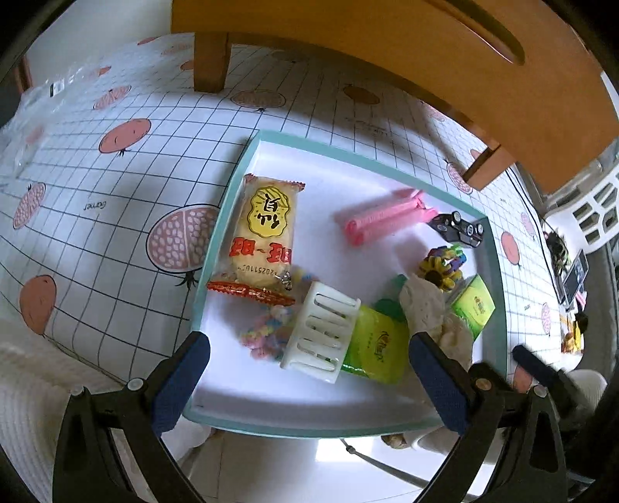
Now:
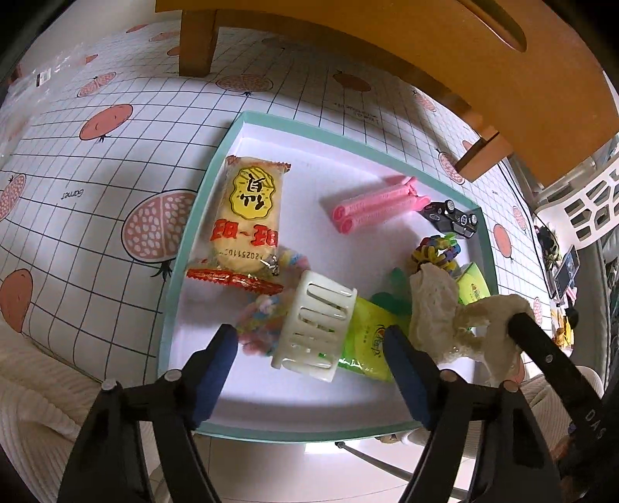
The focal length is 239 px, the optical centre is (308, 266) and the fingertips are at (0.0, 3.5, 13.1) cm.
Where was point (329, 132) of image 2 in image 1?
[340, 149]
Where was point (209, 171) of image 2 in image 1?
[230, 187]
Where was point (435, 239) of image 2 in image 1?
[442, 250]
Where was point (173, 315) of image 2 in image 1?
[199, 322]
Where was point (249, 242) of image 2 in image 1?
[265, 258]
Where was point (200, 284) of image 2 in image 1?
[220, 295]
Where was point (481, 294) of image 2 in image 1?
[484, 306]
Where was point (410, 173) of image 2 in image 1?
[418, 187]
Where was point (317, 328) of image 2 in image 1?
[324, 334]
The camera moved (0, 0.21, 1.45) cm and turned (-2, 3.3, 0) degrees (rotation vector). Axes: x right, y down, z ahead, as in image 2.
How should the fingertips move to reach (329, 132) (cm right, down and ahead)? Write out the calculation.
In image 1: (340, 149)
Lens distortion: too large to triangulate
Estimated depth ≈ 19.2 cm
Right of the camera ≈ 1.9 cm
Down from the camera ≈ -12.2 cm
From the fingertips = (right, down, depth) - fingertips = (1.9, -12.2, 19.2) - (0.0, 3.5, 13.1) = (1.9, -15.7, 6.1) cm
If I closed now, would that point be between the fingertips? no
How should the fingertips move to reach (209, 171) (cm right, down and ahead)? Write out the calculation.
In image 1: (230, 187)
Lens distortion: too large to triangulate
Estimated depth ≈ 14.4 cm
Right of the camera ≈ -6.8 cm
Down from the camera ≈ -6.5 cm
From the fingertips = (right, down, depth) - fingertips = (-6.8, -6.5, 14.4) - (0.0, 3.5, 13.1) = (-6.8, -10.0, 1.3) cm
If I closed now, would that point be between the fingertips? no
